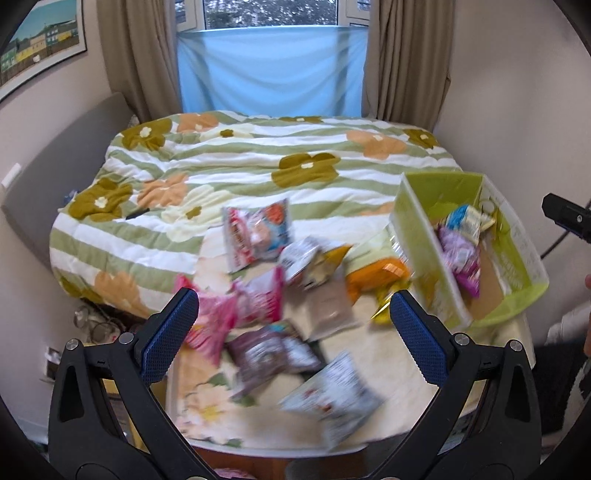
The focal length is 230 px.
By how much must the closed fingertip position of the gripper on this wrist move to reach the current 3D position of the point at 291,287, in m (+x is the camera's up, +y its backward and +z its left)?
(-0.073, -0.277, 0.006)

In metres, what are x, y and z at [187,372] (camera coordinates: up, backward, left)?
(-0.240, -0.292, 0.178)

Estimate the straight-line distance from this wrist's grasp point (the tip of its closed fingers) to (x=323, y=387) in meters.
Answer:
0.209

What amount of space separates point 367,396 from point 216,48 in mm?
1674

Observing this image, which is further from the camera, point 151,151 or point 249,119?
point 249,119

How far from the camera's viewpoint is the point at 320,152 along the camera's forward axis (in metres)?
0.989

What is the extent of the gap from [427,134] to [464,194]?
0.987 m

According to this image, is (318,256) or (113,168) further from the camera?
(113,168)

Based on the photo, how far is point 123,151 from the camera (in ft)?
2.887

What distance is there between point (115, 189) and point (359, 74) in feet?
5.073

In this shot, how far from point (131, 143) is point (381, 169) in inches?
50.12

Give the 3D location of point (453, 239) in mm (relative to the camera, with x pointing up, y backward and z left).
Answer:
(-23, -377, -317)

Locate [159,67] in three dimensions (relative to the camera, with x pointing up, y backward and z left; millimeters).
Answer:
(947, -914, 796)

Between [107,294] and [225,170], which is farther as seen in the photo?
[225,170]

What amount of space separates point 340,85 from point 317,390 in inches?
61.09

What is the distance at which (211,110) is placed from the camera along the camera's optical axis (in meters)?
1.352

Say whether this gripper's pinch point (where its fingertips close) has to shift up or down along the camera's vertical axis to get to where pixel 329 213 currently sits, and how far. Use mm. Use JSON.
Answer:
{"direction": "up", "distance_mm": 84}

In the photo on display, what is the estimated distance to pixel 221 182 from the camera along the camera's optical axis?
2.952 ft

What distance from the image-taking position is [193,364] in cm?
30.3

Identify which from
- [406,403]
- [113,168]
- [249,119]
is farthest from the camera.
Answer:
[249,119]

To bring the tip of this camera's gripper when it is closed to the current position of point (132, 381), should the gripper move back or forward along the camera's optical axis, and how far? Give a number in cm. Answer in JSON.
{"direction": "back", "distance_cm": 8.7}

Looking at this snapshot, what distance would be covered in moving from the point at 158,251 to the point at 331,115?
1.326 metres

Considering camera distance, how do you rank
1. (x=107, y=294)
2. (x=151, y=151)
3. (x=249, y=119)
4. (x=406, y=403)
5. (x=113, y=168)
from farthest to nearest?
(x=249, y=119), (x=151, y=151), (x=113, y=168), (x=107, y=294), (x=406, y=403)

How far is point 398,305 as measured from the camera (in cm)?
10.1

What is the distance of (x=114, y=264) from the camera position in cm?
63.9

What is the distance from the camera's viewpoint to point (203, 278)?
415mm

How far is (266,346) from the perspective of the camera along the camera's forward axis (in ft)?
0.848
